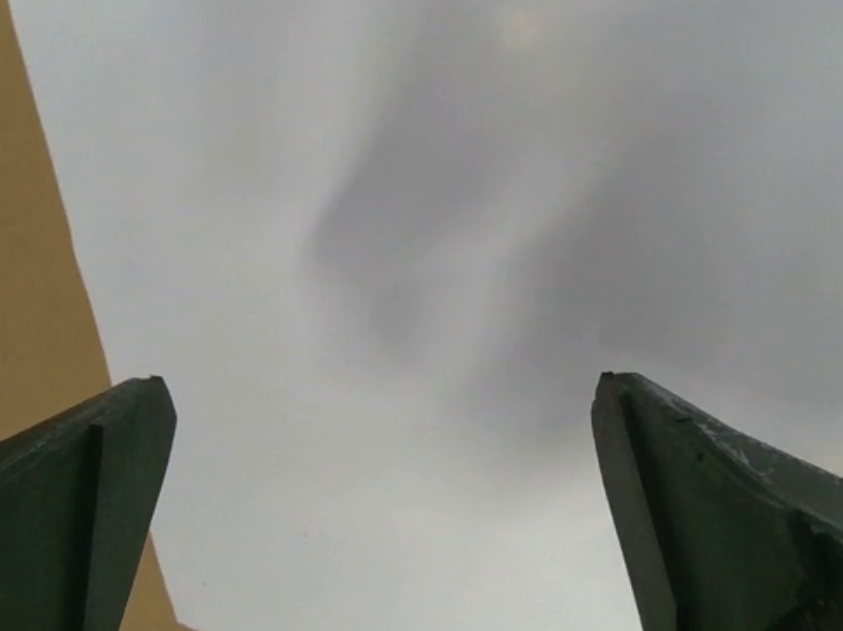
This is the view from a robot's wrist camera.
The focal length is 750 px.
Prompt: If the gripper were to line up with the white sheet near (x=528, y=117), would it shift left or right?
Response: Right

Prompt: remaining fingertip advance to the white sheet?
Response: 59 mm

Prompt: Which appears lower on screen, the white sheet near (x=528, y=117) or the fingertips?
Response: The fingertips

